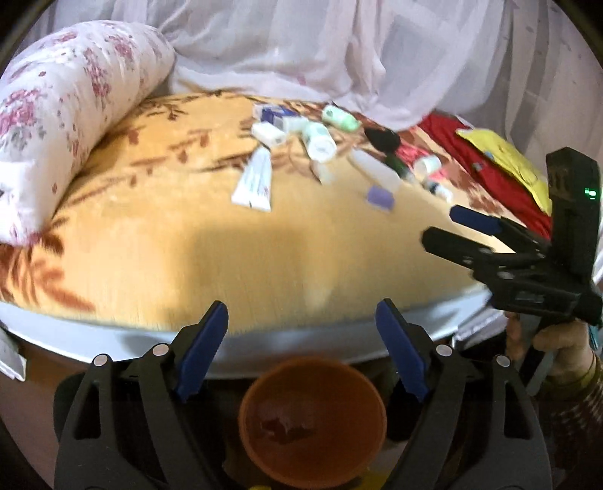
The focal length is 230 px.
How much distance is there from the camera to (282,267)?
0.179m

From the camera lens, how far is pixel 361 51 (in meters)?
0.452

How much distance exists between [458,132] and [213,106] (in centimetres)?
73.5

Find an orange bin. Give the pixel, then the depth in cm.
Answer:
(313, 422), 44.4 cm

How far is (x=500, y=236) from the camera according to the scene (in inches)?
6.30

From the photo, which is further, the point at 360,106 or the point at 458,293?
the point at 360,106

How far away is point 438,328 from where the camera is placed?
525mm

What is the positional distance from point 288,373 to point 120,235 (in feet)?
1.167

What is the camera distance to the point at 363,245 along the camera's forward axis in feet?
0.667

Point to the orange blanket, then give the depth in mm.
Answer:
[226,256], 171 mm

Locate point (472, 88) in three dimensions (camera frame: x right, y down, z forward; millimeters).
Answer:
(644, -599, 549)

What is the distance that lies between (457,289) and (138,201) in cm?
36.4

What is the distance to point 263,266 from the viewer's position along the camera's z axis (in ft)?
0.577

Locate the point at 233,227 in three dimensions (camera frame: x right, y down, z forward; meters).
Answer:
(-0.059, -0.014, 0.187)

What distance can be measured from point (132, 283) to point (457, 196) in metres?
0.509

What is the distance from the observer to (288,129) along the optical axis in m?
0.381

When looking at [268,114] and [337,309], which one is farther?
[268,114]

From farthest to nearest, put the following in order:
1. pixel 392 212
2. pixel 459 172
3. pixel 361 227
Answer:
pixel 459 172 > pixel 392 212 > pixel 361 227

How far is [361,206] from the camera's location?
9.48 inches
